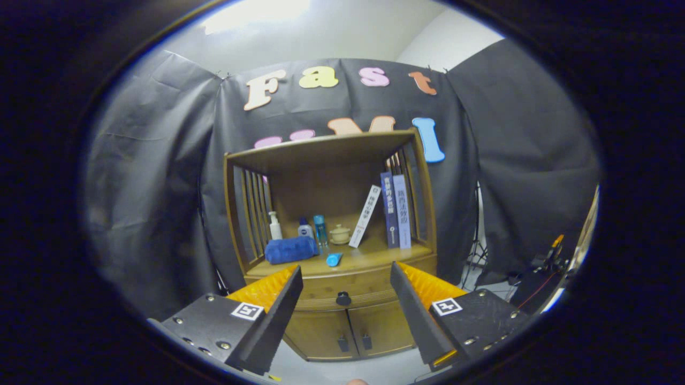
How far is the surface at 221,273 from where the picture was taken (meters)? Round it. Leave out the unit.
0.63
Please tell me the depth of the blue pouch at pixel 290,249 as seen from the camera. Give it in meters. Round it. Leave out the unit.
0.50
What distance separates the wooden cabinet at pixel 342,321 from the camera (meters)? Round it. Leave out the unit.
0.40
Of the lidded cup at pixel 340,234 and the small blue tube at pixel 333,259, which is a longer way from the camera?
lidded cup
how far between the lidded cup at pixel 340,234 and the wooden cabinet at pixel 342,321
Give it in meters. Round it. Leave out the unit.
0.37
